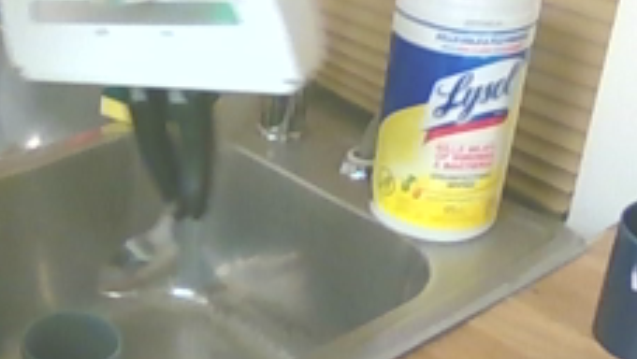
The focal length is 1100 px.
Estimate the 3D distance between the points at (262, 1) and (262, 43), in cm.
2.7
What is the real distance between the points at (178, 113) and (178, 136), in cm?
1.6
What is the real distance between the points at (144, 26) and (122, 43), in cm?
2.1
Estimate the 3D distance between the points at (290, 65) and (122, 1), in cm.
10.8
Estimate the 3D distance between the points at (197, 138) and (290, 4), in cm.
11.7
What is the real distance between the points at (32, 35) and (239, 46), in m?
0.14
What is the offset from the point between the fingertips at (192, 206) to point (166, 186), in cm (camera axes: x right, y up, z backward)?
-1.7, 1.1, 1.5
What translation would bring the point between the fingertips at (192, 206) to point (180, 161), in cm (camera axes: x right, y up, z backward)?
-0.8, 2.4, 3.4
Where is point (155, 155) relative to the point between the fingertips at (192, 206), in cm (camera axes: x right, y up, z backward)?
-2.4, 2.9, 2.7
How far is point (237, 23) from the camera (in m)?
0.60
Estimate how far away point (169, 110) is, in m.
0.67
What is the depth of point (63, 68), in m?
0.68
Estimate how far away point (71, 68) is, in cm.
67.9
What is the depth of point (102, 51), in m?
0.66
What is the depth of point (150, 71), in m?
0.65
